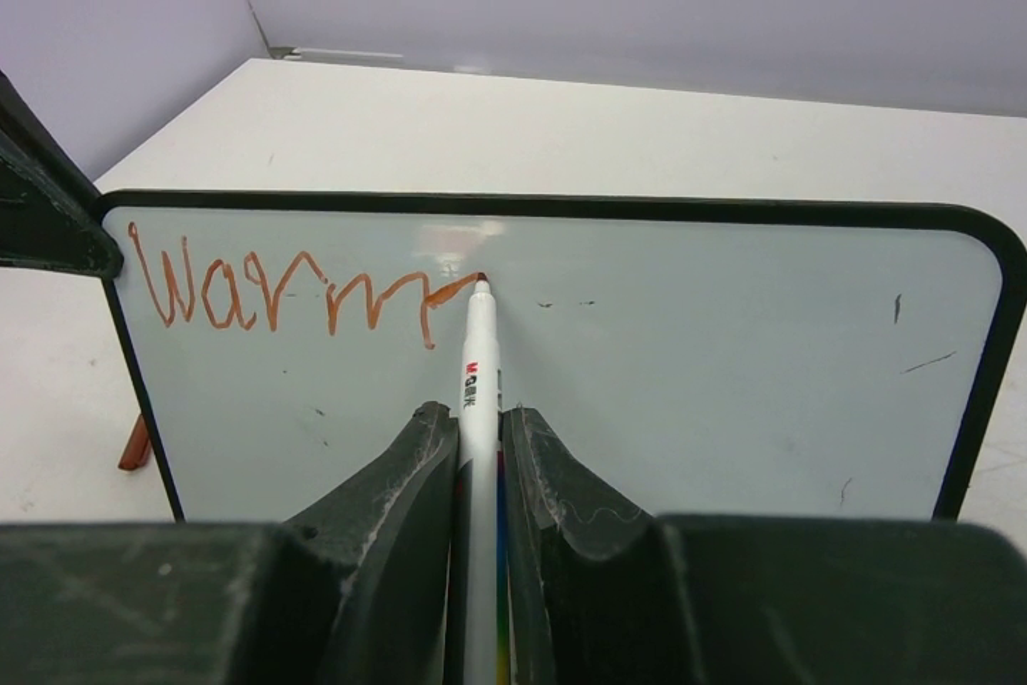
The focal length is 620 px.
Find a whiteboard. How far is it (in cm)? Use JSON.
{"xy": [755, 346], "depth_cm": 17.5}
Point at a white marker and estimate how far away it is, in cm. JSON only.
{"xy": [472, 548], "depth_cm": 10.7}
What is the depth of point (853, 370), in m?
0.171
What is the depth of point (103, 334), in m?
0.499
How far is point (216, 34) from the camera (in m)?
0.774
